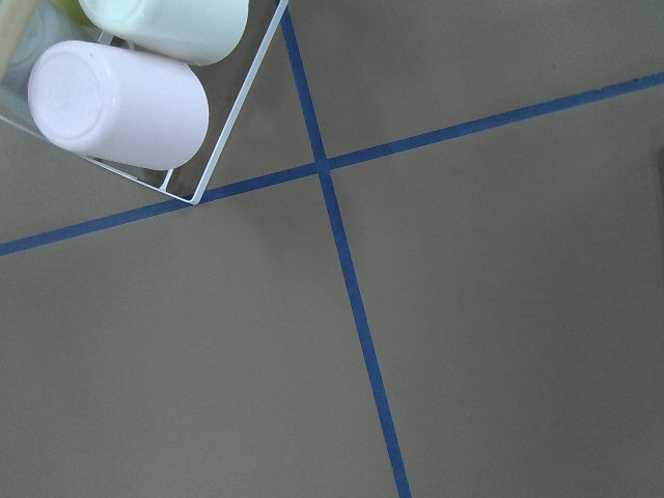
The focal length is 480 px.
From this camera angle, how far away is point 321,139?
0.404m

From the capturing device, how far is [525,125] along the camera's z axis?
1.295ft

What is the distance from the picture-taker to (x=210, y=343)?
402 millimetres

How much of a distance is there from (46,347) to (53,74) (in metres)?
0.255

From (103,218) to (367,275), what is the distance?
9.05 inches

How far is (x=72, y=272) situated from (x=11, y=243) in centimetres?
6.0

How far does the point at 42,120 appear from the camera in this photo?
25.5 centimetres

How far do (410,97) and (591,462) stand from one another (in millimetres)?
328

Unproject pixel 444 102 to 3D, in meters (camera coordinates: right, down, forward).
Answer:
(0.093, -0.124, 0.399)

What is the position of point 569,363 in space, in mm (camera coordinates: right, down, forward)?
(189, 89, 385)

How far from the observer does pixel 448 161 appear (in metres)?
0.397

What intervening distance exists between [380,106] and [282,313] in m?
0.191

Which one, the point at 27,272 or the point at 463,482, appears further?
the point at 27,272

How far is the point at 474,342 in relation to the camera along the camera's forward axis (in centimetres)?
39.0

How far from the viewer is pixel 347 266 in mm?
398

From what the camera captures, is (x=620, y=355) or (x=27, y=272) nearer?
(x=620, y=355)

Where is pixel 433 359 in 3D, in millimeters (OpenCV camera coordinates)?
(82, 87, 391)

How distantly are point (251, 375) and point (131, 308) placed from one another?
0.116m

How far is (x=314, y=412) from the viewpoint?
1.295 ft

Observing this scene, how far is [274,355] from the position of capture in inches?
15.68
